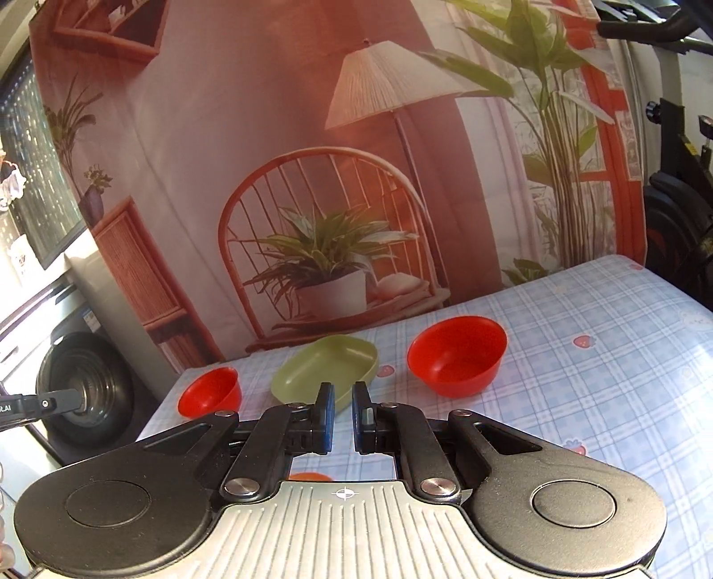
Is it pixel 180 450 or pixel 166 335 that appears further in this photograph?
pixel 166 335

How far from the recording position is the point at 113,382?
121.7 cm

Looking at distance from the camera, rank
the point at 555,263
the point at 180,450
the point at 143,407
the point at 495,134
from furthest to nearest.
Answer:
1. the point at 143,407
2. the point at 555,263
3. the point at 495,134
4. the point at 180,450

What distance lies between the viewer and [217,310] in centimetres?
72.4

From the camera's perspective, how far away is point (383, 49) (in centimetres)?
42.2

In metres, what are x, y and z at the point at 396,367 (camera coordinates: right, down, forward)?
(0.077, 0.078, 0.457)

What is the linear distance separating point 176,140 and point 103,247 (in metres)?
0.348

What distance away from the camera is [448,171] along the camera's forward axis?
0.526 metres

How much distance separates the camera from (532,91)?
1.374ft

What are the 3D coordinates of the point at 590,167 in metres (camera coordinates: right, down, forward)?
(0.482, -0.279, 0.462)

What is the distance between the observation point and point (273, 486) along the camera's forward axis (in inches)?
2.30

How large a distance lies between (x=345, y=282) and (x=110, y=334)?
1300 mm

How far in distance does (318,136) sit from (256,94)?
0.141 m

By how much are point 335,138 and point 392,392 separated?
41.8 centimetres

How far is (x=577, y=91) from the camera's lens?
394 millimetres

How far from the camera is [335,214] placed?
588 millimetres

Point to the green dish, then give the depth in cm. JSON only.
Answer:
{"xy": [325, 370], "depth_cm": 50.6}

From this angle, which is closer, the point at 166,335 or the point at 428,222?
the point at 428,222
